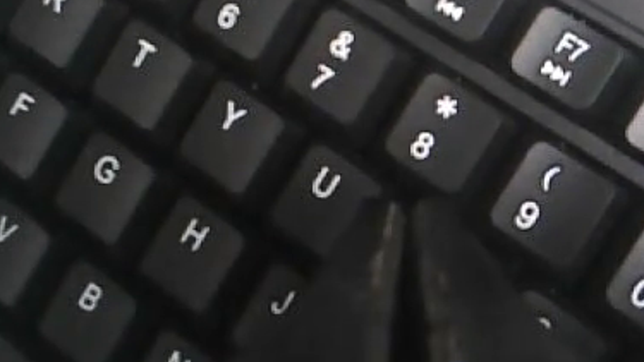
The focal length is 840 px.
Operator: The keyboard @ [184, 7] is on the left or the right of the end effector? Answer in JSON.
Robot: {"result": "left"}
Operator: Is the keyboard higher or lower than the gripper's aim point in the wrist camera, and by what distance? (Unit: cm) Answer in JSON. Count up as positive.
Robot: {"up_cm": 3.4}
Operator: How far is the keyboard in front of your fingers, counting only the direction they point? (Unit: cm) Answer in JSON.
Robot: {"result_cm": 3.5}
